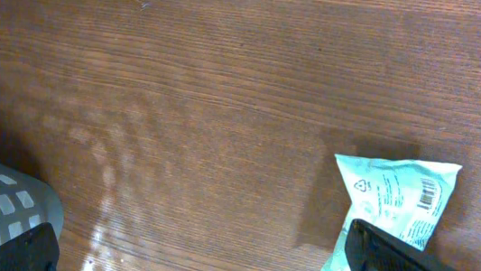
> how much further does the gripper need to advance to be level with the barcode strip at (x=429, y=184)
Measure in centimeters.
10.1
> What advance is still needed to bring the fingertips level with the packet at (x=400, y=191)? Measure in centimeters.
9.8
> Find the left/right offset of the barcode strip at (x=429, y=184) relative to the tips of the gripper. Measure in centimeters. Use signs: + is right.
16.3
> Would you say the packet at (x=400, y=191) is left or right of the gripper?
right
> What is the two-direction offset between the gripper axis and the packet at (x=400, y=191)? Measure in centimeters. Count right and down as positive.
[14.1, 5.5]
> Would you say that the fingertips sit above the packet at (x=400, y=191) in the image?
no
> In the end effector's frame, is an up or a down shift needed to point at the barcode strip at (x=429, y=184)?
down
